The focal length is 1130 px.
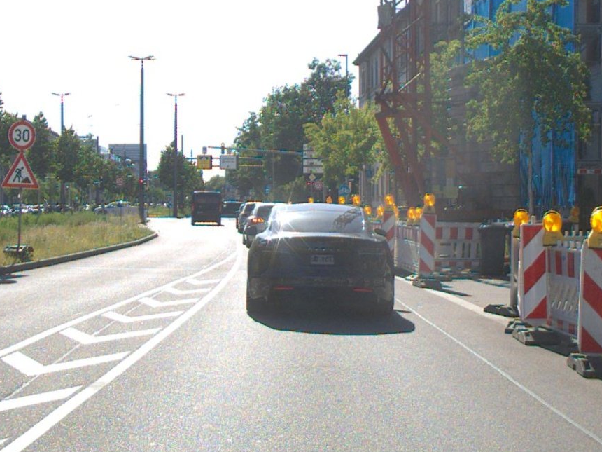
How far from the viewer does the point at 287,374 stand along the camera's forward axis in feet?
32.9

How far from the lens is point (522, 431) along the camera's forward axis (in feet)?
25.3

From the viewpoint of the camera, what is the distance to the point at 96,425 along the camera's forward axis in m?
7.75

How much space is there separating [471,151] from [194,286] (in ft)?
46.6

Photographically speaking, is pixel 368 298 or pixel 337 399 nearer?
pixel 337 399

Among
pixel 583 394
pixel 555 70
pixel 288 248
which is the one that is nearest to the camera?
pixel 583 394

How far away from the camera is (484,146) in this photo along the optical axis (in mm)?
31373

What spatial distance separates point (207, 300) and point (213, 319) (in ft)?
8.07

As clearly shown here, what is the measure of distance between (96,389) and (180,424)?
1523 millimetres

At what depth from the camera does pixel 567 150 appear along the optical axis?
31342mm

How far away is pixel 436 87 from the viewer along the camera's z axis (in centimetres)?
3708

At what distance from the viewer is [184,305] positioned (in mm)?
16418

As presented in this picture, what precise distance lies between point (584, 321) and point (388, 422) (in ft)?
10.8

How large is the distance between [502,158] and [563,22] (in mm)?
4187

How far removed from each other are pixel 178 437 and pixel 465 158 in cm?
2451

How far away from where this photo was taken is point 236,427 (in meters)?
7.70

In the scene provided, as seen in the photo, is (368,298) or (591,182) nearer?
(368,298)

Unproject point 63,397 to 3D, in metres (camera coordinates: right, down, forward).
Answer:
(-1.83, 1.26, 8.73)

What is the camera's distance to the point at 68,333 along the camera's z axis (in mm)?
12690

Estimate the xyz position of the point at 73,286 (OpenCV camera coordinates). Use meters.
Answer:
(-3.94, 0.99, 19.48)

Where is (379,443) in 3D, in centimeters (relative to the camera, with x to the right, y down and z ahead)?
(50, 132, 722)

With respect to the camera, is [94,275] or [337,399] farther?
[94,275]

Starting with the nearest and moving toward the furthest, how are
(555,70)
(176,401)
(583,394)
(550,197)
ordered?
(176,401), (583,394), (555,70), (550,197)
